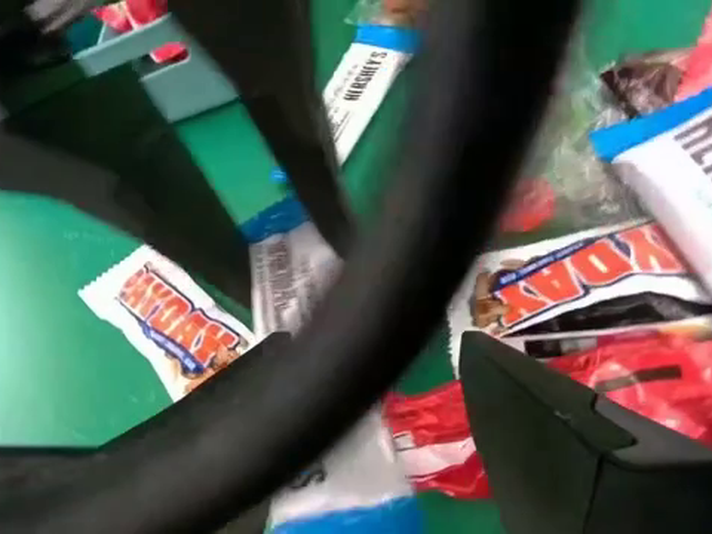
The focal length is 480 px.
**How far into the scene is the surface at 223,232, counting from the camera? Reply in plain English.**
The surface at 223,232 appears at a camera distance of 5 inches.

**whats closer to the camera the surface at 585,205 or the surface at 399,31
Reply in plain English.**
When the surface at 585,205 and the surface at 399,31 are compared by distance to the camera, the closer is the surface at 585,205.

**Which object lies further away from the lens, the surface at 680,149 or the surface at 307,184? Reply in plain English.**
Of the pair the surface at 680,149 and the surface at 307,184, the one farther out is the surface at 680,149.

**distance from camera to the surface at 195,95? Reply in plain English.**
The scene depth at the surface at 195,95 is 10 inches.

**How much distance lies between the surface at 195,95 and the surface at 399,31, point to point? Reply in plain English.**
Measured point to point, the surface at 195,95 and the surface at 399,31 are 4 inches apart.

**what depth is the surface at 643,423 at
Reply in plain English.**
The camera sees the surface at 643,423 at a depth of 3 inches.

**If you measured straight from the surface at 680,149 to the surface at 307,184 with a ruler, what would you get? Reply in plain English.**
The surface at 307,184 lies at a distance from the surface at 680,149 of about 4 inches.

